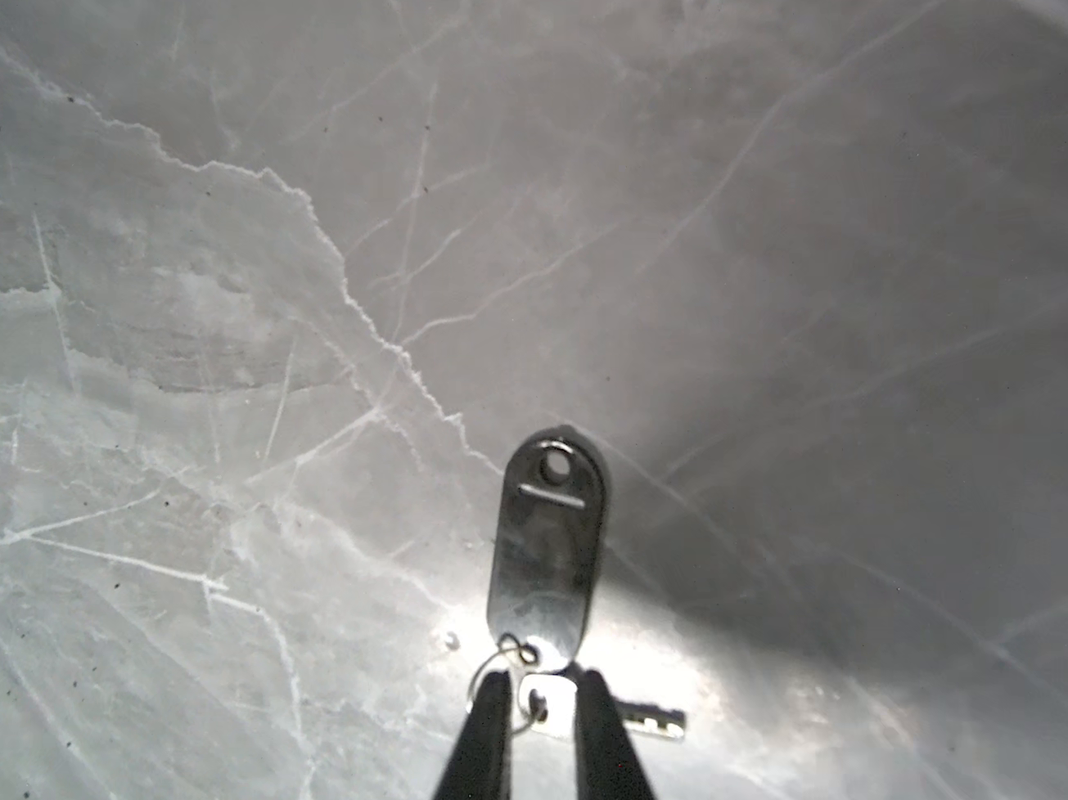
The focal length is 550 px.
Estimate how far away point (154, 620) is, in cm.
16.6
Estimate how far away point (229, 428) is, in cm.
14.7
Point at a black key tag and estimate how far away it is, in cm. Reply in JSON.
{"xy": [558, 480], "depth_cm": 11.6}
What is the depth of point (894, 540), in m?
0.096
